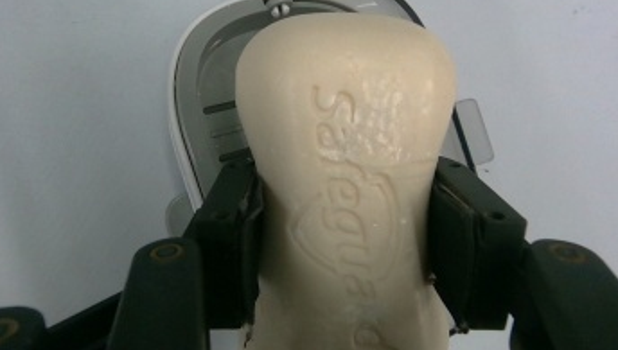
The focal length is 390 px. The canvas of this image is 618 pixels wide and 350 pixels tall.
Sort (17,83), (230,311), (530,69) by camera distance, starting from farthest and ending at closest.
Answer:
(530,69) > (17,83) > (230,311)

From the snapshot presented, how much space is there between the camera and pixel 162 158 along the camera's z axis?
0.161 meters

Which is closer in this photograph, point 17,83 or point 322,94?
point 322,94

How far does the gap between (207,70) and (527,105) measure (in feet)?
0.543

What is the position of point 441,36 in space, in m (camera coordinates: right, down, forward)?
(0.064, -0.067, 0.186)

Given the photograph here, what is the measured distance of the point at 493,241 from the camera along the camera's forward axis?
0.071 metres

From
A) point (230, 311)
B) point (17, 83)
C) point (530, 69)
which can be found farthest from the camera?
point (530, 69)

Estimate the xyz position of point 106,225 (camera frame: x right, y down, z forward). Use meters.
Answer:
(-0.081, 0.020, 0.157)

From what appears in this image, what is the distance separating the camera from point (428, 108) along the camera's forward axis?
0.267 feet

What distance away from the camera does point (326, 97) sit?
7.7 centimetres

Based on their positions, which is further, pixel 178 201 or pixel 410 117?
pixel 178 201

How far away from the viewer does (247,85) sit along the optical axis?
8.3 centimetres

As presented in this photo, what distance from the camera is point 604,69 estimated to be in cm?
20.3

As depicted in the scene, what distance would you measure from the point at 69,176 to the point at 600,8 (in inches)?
10.66

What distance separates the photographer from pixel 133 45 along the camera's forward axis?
160 millimetres

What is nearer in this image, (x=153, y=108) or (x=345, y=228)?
(x=345, y=228)

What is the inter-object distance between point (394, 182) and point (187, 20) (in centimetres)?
12.8

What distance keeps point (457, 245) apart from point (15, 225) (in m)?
0.161

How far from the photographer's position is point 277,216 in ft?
0.275

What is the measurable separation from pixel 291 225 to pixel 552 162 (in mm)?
171

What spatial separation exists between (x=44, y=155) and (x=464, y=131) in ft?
0.590

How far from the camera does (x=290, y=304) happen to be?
0.276 ft

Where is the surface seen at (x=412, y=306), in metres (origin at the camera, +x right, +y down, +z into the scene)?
(0.022, 0.028, 0.083)
